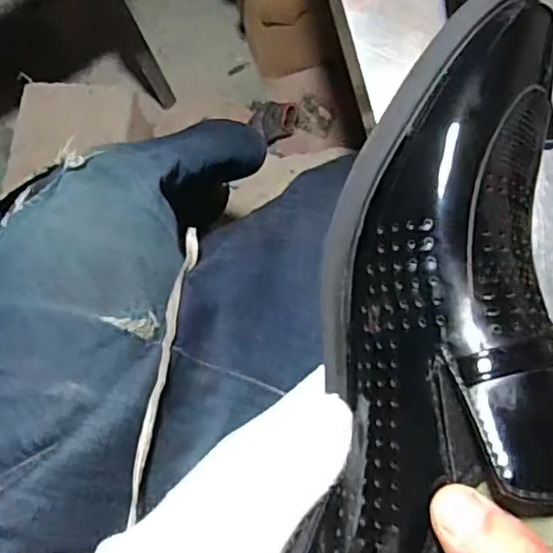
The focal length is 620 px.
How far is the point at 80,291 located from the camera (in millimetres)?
376

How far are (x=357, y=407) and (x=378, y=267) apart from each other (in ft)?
0.180

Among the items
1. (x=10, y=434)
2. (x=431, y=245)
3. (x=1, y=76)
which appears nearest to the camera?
(x=431, y=245)

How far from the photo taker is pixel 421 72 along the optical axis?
0.776 feet

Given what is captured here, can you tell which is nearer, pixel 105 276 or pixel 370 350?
pixel 370 350

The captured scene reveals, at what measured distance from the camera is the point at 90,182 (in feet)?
1.307

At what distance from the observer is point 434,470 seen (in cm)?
22.2

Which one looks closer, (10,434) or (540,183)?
(10,434)

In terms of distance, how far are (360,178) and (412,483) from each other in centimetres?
11.1

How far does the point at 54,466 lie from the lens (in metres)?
0.352

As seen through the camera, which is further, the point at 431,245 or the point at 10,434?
the point at 10,434

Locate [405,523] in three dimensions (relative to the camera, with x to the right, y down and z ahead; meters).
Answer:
(0.044, 0.085, 0.226)

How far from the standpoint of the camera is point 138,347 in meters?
0.396

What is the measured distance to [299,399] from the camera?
0.281m

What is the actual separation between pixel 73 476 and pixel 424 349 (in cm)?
22.8

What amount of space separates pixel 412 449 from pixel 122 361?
0.214 meters

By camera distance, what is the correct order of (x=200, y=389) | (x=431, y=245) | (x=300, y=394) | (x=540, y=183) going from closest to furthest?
(x=431, y=245)
(x=300, y=394)
(x=200, y=389)
(x=540, y=183)

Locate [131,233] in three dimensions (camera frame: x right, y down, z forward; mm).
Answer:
(-92, -28, 393)

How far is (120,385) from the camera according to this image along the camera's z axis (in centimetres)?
37.9

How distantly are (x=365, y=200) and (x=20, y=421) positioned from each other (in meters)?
0.242

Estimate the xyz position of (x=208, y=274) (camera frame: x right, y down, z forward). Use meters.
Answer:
(-0.047, -0.002, 0.429)

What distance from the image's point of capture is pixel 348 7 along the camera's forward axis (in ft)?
1.672

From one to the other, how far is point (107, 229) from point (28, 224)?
49 millimetres
